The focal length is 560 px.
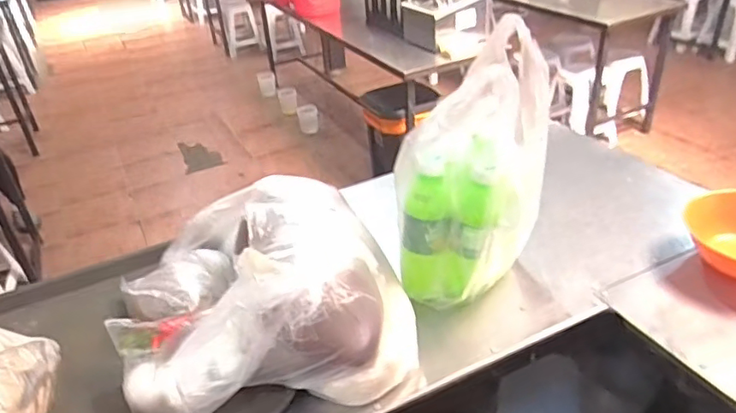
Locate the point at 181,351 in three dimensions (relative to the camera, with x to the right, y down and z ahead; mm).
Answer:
(-172, 134, 507)

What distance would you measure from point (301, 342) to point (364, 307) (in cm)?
6.7

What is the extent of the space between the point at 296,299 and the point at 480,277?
0.778 feet

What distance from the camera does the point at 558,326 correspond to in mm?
644

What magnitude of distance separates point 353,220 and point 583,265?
30.7 cm

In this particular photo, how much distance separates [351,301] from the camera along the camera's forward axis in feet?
1.69

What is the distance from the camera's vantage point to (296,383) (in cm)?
54.3

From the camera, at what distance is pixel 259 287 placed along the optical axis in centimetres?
50.1

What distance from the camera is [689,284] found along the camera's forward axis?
2.223 feet

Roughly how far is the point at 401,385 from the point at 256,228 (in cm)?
21.4

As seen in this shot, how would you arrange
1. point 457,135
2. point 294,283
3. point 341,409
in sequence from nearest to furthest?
point 294,283, point 341,409, point 457,135

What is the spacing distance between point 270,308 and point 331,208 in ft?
0.57

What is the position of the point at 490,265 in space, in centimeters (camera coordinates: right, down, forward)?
(13.7, 6.7, 63.3)

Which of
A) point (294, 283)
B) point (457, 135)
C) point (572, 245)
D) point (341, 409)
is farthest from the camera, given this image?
point (572, 245)

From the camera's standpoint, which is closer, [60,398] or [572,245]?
[60,398]

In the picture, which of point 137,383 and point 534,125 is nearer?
point 137,383

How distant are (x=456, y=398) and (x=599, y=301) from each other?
44.2 cm

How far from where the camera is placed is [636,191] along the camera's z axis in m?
0.86

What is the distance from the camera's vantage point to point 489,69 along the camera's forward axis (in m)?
0.58

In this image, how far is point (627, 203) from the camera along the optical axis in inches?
32.80

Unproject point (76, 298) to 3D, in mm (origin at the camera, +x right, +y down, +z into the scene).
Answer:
(-379, 120, 712)

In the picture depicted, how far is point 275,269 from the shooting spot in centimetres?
50.3
